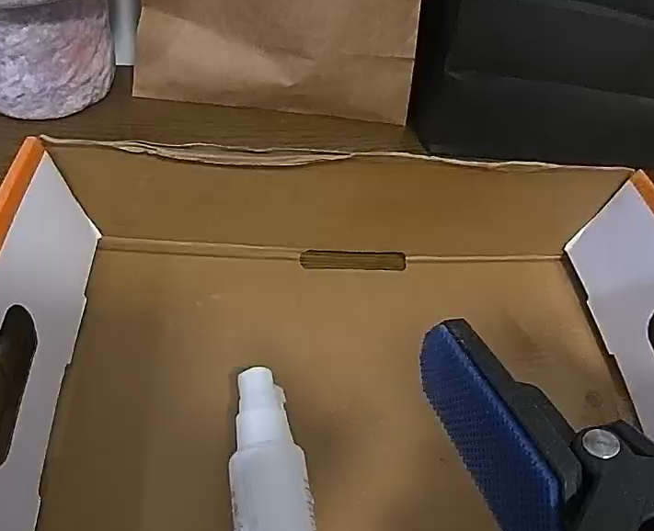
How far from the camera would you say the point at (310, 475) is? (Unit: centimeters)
22.0
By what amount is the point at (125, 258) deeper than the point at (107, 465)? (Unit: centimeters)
7.3
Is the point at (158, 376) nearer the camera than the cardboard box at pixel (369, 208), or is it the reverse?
point at (158, 376)
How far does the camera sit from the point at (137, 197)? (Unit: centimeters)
25.9
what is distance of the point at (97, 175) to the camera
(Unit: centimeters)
24.6
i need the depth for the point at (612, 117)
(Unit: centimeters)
39.8
